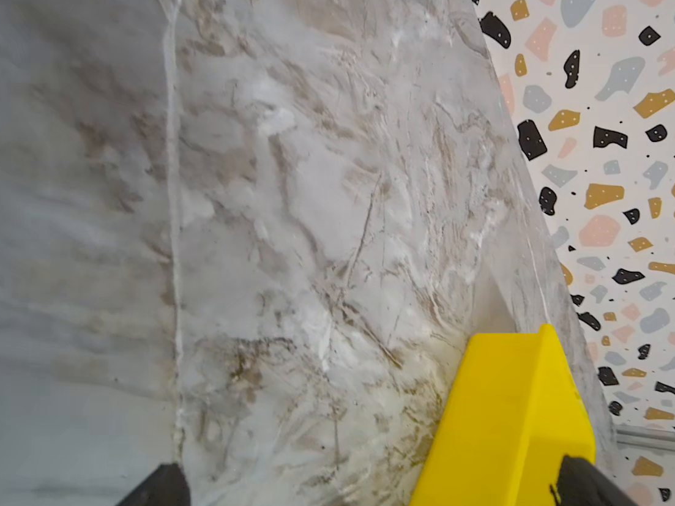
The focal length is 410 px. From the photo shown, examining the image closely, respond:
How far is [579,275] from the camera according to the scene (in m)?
0.660

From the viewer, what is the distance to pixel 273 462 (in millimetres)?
227

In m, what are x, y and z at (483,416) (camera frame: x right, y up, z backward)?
(0.118, -0.124, -0.322)

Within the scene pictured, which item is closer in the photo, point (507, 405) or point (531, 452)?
point (507, 405)

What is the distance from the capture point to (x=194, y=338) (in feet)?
0.667

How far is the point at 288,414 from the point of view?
23.7 cm

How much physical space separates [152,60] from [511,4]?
0.446m

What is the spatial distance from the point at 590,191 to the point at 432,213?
352 mm

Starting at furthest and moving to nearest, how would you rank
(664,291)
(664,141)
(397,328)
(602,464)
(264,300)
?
(602,464) → (664,291) → (664,141) → (397,328) → (264,300)

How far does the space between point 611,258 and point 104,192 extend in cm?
68.4

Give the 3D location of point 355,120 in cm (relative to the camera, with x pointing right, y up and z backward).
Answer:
(1.5, 8.9, -29.9)

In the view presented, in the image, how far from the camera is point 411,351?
0.322 m

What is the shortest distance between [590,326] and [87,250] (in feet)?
2.582

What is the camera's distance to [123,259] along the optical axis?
0.185 meters

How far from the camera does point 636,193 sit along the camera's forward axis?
53.3 centimetres

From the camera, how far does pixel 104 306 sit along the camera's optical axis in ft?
0.587

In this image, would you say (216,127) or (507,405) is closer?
(216,127)

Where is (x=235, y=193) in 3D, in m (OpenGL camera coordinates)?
(-0.053, 0.029, -0.226)

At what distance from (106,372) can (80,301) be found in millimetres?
29

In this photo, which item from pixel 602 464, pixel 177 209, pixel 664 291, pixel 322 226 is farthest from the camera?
pixel 602 464

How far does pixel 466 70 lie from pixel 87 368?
1.379 feet

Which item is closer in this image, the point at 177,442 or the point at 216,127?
the point at 177,442

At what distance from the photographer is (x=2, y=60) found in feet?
0.536
